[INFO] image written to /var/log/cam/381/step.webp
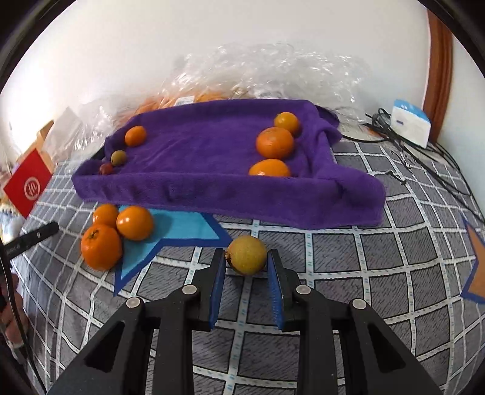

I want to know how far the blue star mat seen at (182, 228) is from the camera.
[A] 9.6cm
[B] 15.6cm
B
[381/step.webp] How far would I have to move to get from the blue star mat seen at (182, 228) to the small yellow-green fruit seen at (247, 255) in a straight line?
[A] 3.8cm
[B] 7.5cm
B
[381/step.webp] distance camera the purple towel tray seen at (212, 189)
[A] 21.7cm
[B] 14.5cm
B
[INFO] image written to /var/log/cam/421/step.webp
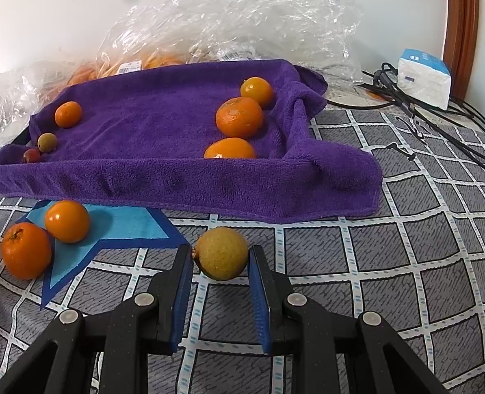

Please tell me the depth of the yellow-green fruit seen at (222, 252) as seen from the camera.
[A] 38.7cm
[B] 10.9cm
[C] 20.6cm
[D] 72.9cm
B
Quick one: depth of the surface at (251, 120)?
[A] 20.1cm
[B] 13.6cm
A
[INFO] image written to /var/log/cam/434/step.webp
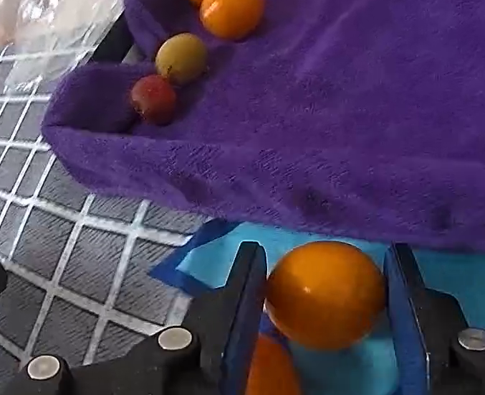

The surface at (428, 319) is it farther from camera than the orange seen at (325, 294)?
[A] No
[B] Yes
A
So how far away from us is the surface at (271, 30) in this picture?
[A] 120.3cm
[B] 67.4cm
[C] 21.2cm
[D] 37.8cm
C
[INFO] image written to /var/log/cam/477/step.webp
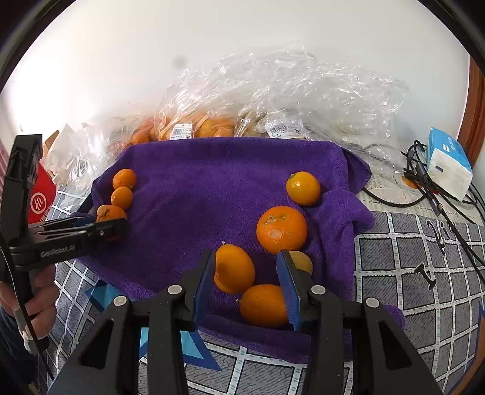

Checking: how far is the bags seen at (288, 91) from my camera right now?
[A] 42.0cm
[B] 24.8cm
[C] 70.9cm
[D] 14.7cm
B
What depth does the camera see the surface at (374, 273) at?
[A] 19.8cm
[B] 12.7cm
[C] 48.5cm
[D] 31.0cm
B
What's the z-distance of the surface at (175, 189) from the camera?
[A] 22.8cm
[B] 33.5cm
A
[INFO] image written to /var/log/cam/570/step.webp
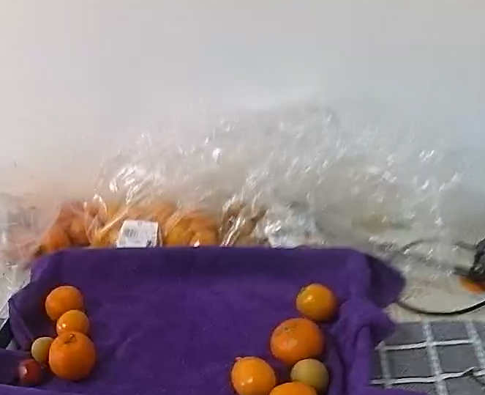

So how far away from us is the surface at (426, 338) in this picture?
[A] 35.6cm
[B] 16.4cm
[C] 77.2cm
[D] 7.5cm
A
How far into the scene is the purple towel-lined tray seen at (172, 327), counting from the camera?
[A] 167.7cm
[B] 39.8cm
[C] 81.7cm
B
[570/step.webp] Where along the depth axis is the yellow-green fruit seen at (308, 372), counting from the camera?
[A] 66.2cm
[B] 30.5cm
B
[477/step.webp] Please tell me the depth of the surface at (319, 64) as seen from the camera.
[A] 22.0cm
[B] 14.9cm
A
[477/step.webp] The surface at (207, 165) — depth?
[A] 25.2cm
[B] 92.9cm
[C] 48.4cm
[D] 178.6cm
A
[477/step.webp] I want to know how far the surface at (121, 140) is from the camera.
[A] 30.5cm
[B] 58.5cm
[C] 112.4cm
A
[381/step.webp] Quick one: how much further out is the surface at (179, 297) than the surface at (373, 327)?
2.1cm
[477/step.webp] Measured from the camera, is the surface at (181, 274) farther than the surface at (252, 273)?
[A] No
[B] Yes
B
